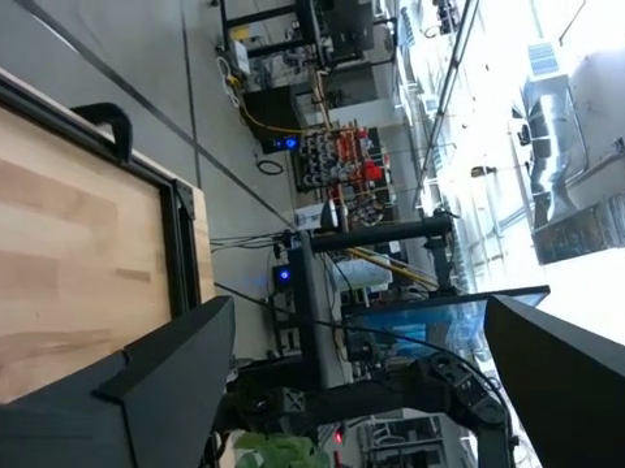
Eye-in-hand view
Pixel (x=74, y=20) is at a depth of 6.7 ft.
Pixel (x=421, y=103) is at a depth of 17.1 ft.
Pixel (x=597, y=281) is at a depth of 10.2 ft.
